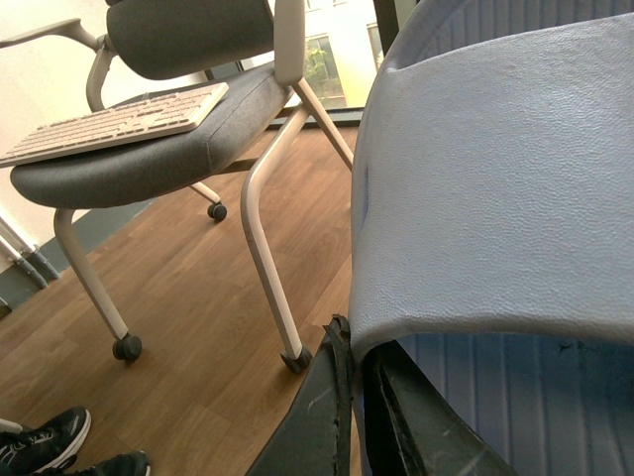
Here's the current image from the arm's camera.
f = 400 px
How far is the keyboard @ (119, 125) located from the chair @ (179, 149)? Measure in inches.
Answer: Roughly 6.7 inches in a straight line.
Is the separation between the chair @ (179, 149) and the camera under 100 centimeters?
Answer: yes
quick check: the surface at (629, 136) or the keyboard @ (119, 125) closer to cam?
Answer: The nearer one is the surface at (629, 136).
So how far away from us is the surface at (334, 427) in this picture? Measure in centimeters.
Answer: Estimated at 6.3 centimeters.
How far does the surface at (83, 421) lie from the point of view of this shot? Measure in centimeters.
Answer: 82.0 centimeters from the camera.
